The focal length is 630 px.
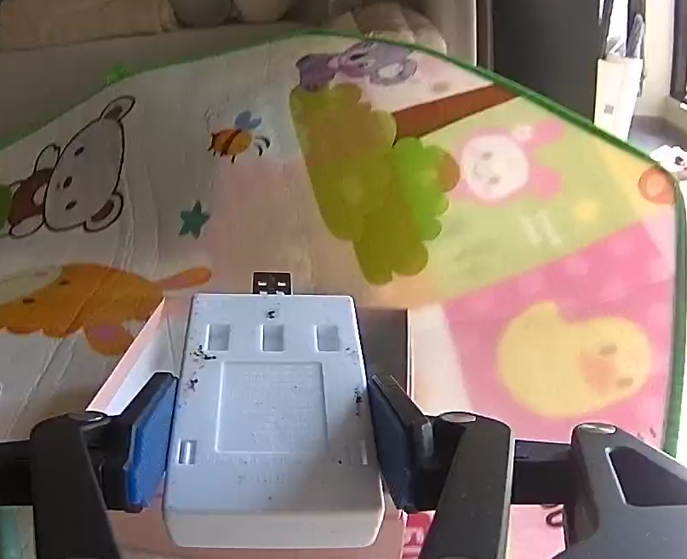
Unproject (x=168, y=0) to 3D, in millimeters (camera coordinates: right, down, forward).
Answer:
(-386, -628, 1296)

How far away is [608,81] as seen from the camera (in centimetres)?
134.2

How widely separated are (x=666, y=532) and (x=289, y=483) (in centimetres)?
7.2

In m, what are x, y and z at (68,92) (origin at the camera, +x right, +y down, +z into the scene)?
(-0.620, -0.423, 1.304)

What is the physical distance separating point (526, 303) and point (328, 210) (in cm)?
23.5

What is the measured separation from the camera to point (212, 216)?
0.715 meters

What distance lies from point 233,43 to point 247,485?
132.8cm

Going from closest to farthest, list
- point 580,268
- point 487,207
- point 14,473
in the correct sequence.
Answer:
point 14,473
point 580,268
point 487,207

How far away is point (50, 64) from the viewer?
50.52 inches

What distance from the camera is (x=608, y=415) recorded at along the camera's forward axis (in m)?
0.420

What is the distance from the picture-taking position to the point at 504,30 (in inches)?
41.18

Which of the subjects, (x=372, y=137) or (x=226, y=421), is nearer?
(x=226, y=421)

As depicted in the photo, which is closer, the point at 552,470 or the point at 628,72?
the point at 552,470

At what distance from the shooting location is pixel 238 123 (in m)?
0.735

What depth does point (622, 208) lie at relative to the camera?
1.772 feet

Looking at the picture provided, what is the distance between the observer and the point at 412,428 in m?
0.104

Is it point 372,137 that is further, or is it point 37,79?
point 37,79

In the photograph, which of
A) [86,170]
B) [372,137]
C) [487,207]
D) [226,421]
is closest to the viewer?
[226,421]

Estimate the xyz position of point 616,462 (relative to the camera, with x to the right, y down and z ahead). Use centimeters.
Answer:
(4.0, 2.6, 8.3)

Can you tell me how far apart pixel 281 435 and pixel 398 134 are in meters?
0.569

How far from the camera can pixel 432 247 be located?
1.974ft

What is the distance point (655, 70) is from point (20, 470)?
163.32 inches

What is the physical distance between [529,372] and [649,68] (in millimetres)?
3738
